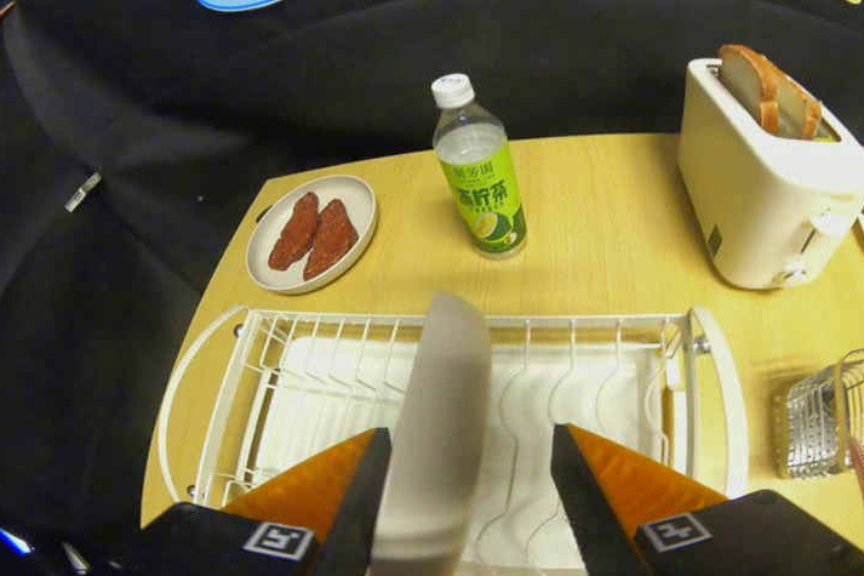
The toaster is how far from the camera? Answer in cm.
20.6

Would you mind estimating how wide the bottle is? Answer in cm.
5.5

